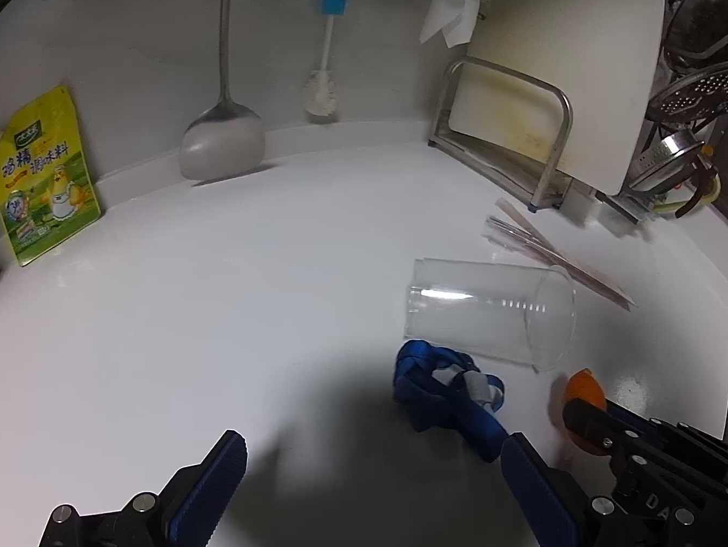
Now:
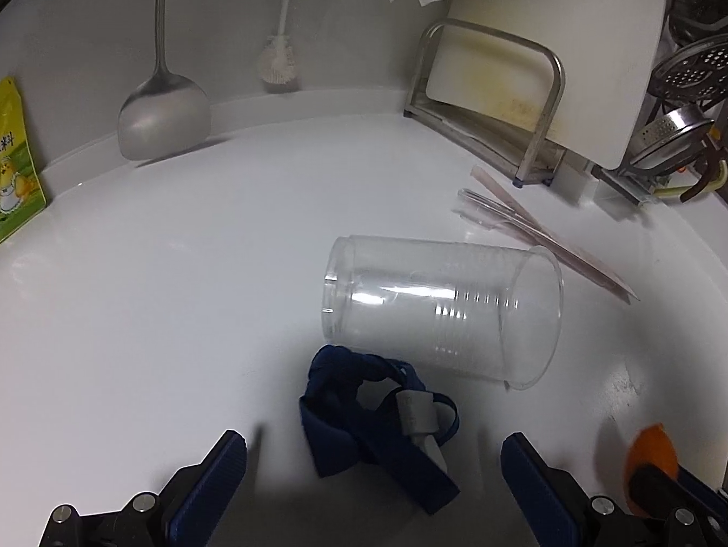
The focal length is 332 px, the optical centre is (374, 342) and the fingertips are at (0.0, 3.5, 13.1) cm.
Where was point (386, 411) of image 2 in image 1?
[458, 384]
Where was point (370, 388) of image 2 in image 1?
[442, 370]
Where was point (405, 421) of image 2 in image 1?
[471, 391]
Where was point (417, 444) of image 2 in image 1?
[482, 408]
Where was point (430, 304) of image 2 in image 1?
[473, 310]
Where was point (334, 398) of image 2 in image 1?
[420, 376]
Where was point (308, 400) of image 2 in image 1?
[404, 378]
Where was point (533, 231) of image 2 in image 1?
[548, 252]
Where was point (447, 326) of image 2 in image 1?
[487, 326]
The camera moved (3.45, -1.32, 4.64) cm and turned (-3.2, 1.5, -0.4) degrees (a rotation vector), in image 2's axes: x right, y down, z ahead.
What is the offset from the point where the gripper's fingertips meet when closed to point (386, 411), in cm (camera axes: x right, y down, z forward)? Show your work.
In image 1: (458, 384)
Lens distortion: small
Corrected for the turn = (458, 384) rotated by (3.2, -1.5, 0.4) degrees = (448, 366)
Disparity in x = 448 - 386 = 62 px
Pixels from centre = 448 - 374 = 74 px
Depth = (focal length * move right - pixels from centre * move ahead) / disparity = (332 * 3.45 - 74 * 4.64) / 62 = (1145.4 - 343.36) / 62 = 802.04 / 62 = 12.9 cm
Right of the camera = (x - centre x) * depth / focal length = (386 - 374) * 12.9 / 332 = 0.5 cm
Down from the camera = (y - centre y) * depth / focal length = (411 - 342) * 12.9 / 332 = 2.7 cm
From the fingertips = (right, down, depth) - fingertips = (0.5, 2.7, 12.9) - (0.0, 3.5, 13.1) = (0.5, -0.8, -0.2) cm
Between the fingers? yes
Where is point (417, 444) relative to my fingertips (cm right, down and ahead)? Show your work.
In image 1: (482, 408)
Lens distortion: small
Corrected for the turn = (482, 408) rotated by (3.2, -1.5, 0.4) degrees = (471, 389)
Disparity in y = 389 - 444 = -55 px
Pixels from centre = 389 - 342 = 47 px
Depth = (focal length * move down - pixels from centre * move ahead) / disparity = (332 * (-1.32) - 47 * 4.64) / (-55) = (-438.24 - 218.08) / (-55) = -656.32 / (-55) = 11.9 cm
Right of the camera ~ 1.6 cm
Down from the camera ~ 3.8 cm
From the fingertips = (right, down, depth) - fingertips = (1.6, 3.8, 11.9) - (0.0, 3.5, 13.1) = (1.6, 0.3, -1.2) cm
Between the fingers? yes
